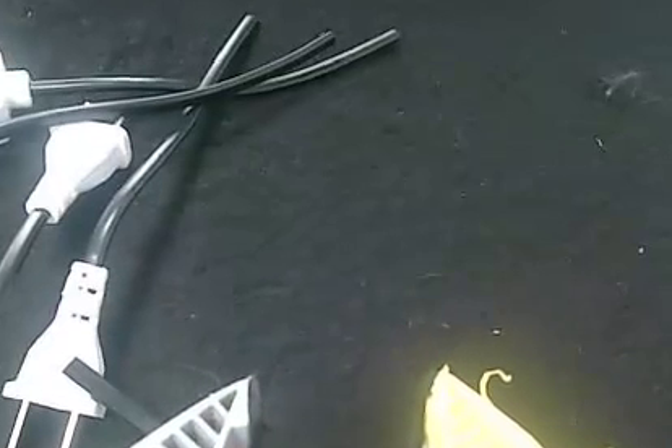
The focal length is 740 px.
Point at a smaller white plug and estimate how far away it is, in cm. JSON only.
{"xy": [77, 164], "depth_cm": 21.3}
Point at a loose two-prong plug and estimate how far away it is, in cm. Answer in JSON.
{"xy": [59, 375], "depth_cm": 18.2}
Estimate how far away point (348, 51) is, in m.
0.27
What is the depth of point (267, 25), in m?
0.27
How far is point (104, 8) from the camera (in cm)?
26.5
